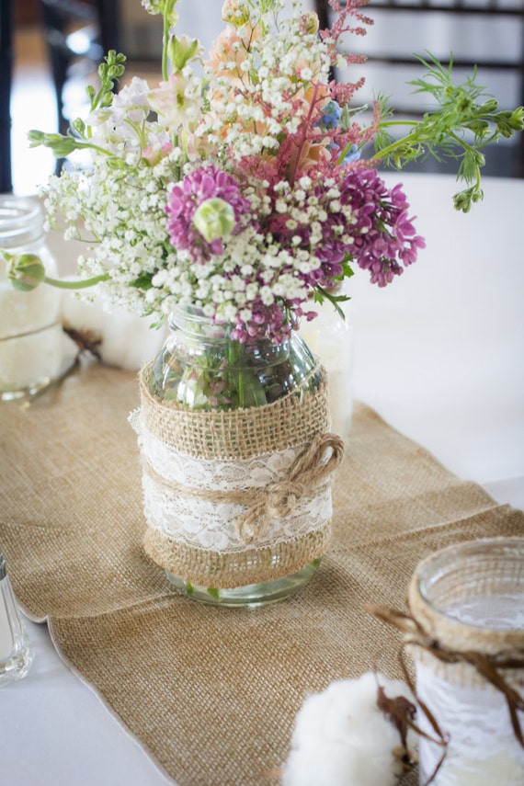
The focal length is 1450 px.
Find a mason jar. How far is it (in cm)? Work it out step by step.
Pixel: (236, 461)
Edges: (222, 326), (247, 602)
Size in pixels = √((247 - 222)² + (602 - 326)²) = 277 px
True size ≈ 14.6 cm
Distance from the camera = focal length × true size / size in pixels = 1450 × 14.6 / 277 = 76.4 cm
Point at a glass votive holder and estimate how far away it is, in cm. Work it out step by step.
Pixel: (335, 358)
Edges: (327, 301), (346, 441)
Size in pixels = √((346 - 327)² + (441 - 301)²) = 141 px
True size ≈ 9.0 cm
Distance from the camera = focal length × true size / size in pixels = 1450 × 9.0 / 141 = 92.6 cm
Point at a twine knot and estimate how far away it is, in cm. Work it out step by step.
Pixel: (290, 486)
Edges: (238, 537), (340, 438)
Size in pixels = √((340 - 238)² + (537 - 438)²) = 142 px
True size ≈ 7.4 cm
Distance from the camera = focal length × true size / size in pixels = 1450 × 7.4 / 142 = 75.6 cm
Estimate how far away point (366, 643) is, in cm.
75.5
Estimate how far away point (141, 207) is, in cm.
69.1
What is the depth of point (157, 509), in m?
0.79
